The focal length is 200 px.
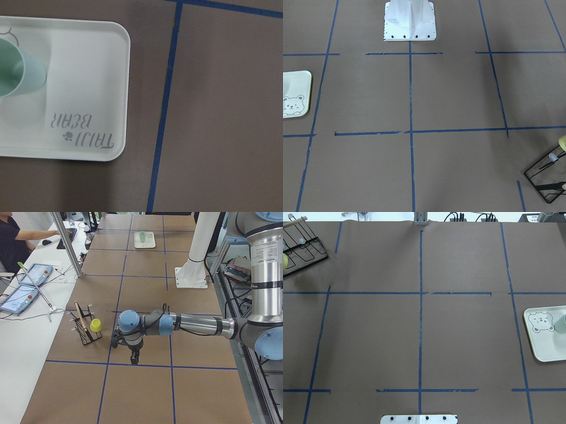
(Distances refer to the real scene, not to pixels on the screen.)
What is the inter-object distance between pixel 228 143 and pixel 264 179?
3.48 inches

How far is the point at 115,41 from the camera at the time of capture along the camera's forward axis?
1.105ft

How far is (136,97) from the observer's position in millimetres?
342

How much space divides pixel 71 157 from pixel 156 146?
142mm

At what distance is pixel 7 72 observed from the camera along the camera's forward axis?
0.33m

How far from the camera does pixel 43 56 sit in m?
0.34

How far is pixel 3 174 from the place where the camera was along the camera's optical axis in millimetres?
341

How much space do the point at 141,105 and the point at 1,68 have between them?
22.8 cm

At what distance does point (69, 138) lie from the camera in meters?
0.34

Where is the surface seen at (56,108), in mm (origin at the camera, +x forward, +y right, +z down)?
(339, -142, 5)

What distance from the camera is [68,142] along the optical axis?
0.34 meters

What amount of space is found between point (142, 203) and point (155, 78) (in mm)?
213

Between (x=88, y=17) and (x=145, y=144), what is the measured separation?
0.758 ft

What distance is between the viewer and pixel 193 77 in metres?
0.34

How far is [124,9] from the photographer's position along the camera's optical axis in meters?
0.34

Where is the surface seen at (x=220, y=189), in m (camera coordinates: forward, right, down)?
(0.351, 0.135, 0.145)

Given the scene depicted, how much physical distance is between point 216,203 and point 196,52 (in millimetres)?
261

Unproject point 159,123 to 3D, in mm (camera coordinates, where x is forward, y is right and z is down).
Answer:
(344, 29, 31)
